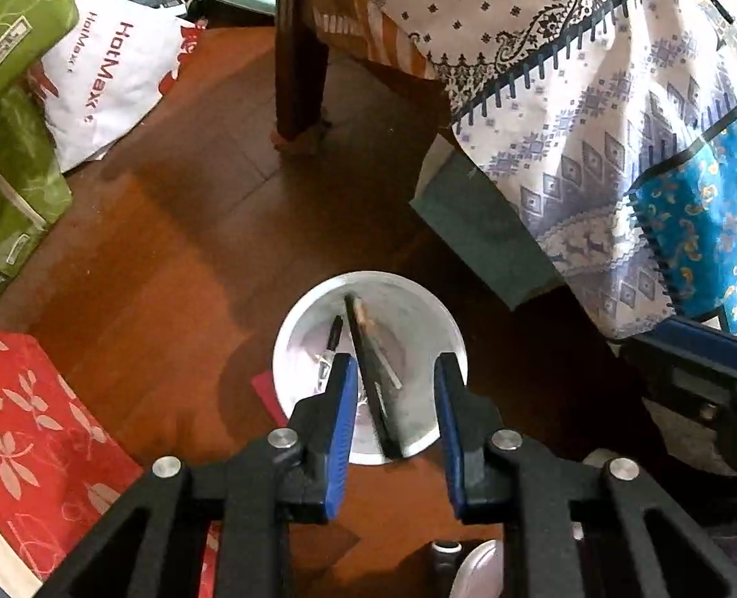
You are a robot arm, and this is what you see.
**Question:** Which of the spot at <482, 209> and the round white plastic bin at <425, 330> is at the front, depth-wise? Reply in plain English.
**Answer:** Of the spot at <482, 209> and the round white plastic bin at <425, 330>, the one in front from the camera's view is the round white plastic bin at <425, 330>.

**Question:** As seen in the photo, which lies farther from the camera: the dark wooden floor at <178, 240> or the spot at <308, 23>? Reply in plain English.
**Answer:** Depth comparison of the dark wooden floor at <178, 240> and the spot at <308, 23>: the farther is the dark wooden floor at <178, 240>.

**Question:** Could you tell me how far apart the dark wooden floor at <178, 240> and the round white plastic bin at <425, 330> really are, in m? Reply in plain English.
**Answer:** Between the dark wooden floor at <178, 240> and the round white plastic bin at <425, 330>, the distance is 0.381 m.

